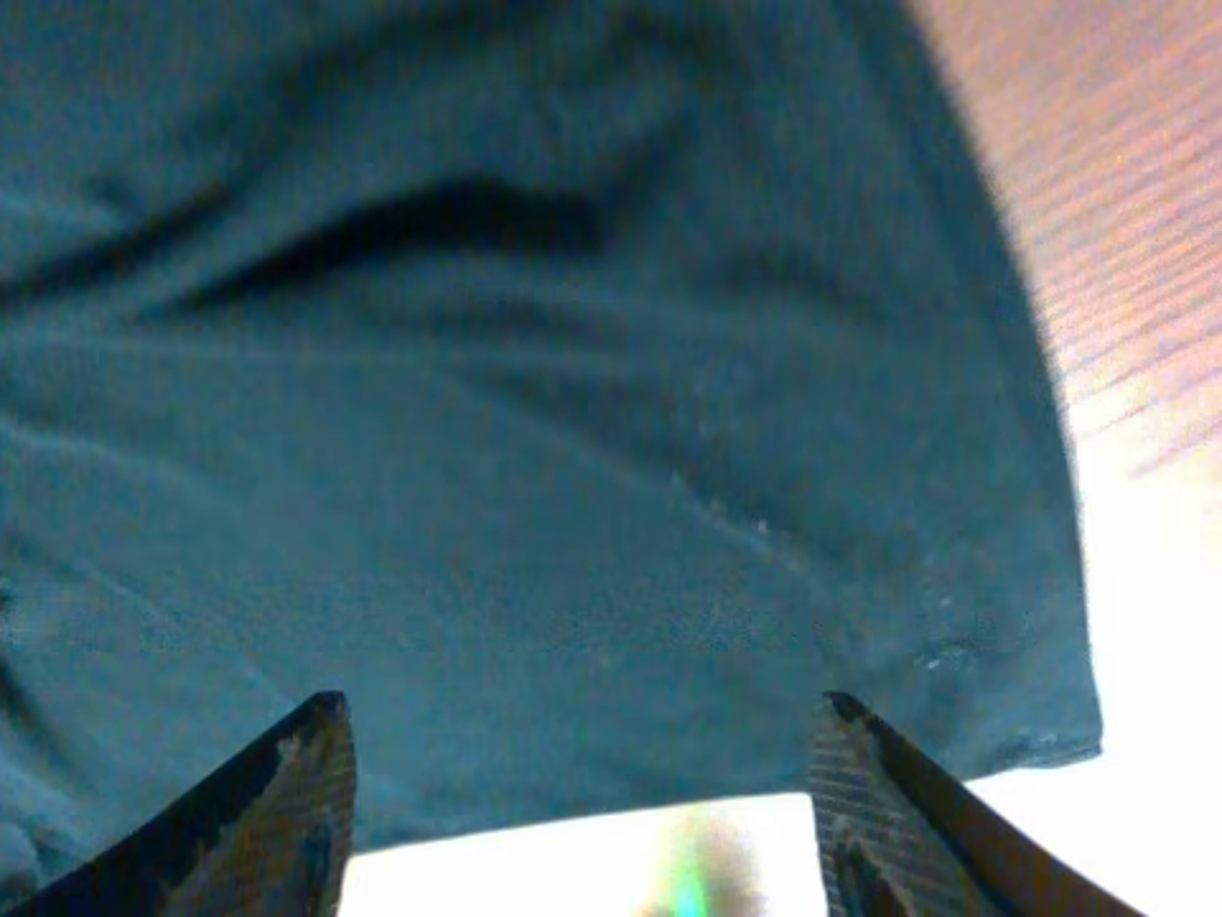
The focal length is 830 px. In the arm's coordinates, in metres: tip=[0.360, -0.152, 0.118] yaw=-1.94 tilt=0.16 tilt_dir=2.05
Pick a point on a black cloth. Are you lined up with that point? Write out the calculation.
Black cloth: at (411, 355)
Going straight down, the gripper lands at: (640, 326)
Error right in the image ≈ -0.060 m
Error up in the image ≈ -0.012 m
Image right, in the arm's axes = (cos(yaw), sin(yaw)) = (cos(-1.94), sin(-1.94)) = (-0.361, -0.933)
Image up, in the arm's axes = (-sin(yaw), cos(yaw)) = (0.933, -0.361)
Move = error right × image right + error up × image up = -0.060 × (-0.361, -0.933) + (-0.012) × (0.933, -0.361) = (0.010, 0.060) m
Target = tip + move = (0.360, -0.152) + (0.010, 0.060) = (0.370, -0.092) m
Length of the move = √(0.010² + 0.060²) = 0.061 m
Lined up (within 0.02 m)? 0.061 ≥ 0.02, so no
